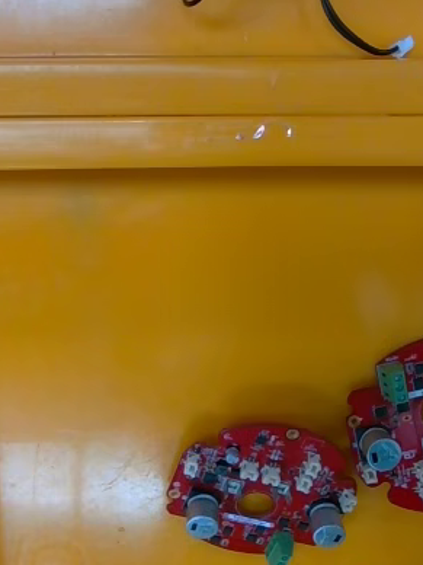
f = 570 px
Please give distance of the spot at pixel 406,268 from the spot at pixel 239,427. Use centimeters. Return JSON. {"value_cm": 10.5}
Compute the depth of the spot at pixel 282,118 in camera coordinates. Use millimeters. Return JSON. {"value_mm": 177}
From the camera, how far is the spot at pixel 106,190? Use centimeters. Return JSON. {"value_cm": 24.2}
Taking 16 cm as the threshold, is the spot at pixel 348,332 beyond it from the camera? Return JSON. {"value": true}
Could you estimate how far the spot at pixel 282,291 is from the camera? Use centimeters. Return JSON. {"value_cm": 26.0}
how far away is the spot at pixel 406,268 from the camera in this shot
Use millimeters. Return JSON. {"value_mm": 259}
